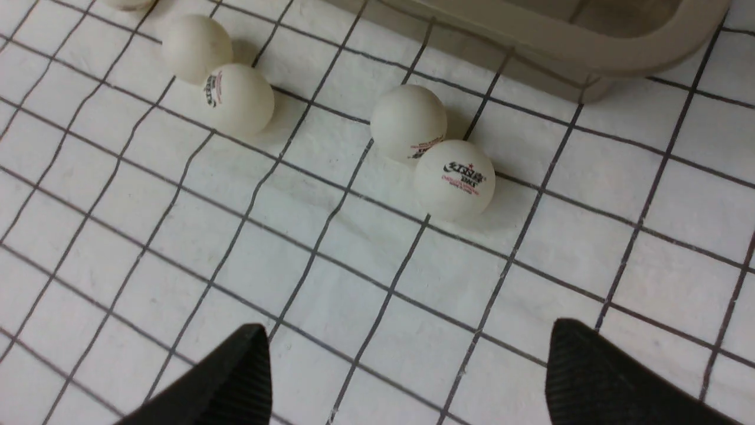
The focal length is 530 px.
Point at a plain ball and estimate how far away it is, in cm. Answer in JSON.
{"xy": [410, 121], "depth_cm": 26.5}
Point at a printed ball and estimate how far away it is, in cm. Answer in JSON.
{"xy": [455, 173], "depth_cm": 24.7}
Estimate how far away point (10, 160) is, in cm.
34.8
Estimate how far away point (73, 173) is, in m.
0.34
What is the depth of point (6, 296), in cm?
31.9
